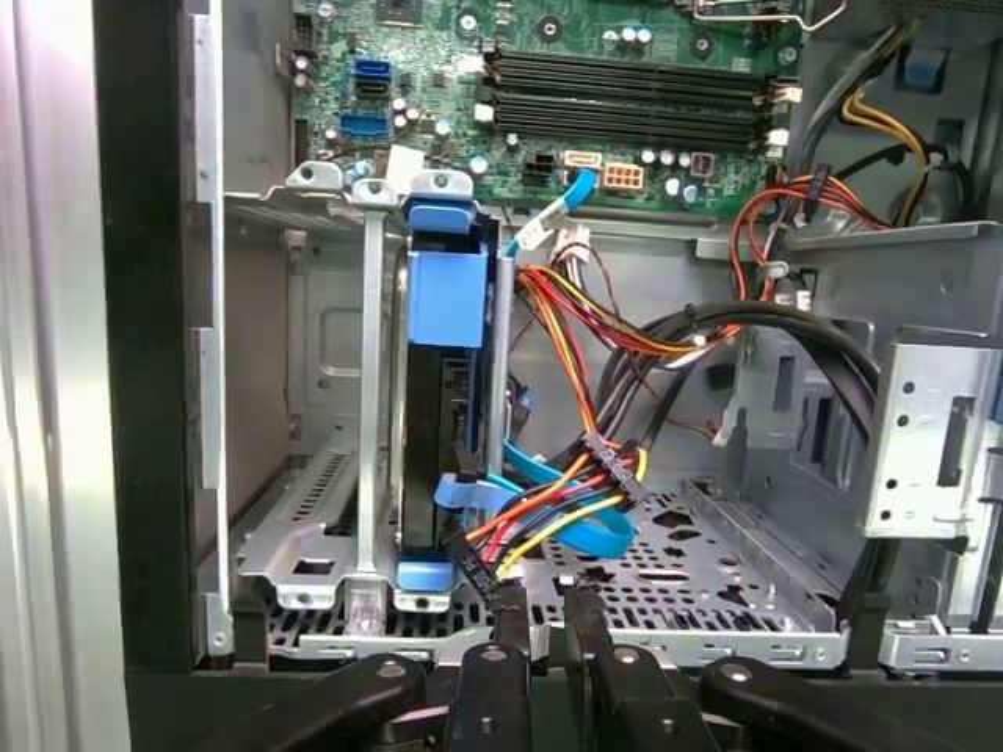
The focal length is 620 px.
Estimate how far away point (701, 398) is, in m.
0.355
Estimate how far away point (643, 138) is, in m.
0.308
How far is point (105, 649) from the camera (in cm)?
36.3
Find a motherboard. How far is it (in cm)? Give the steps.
Pixel: (521, 94)
Edges: (295, 108), (789, 108)
Apparent size = 789 - 295 = 494 px
Actual size ≈ 24.4 cm
Depth = focal length × actual size / apparent size = 620 × 24.4 / 494 = 30.6 cm
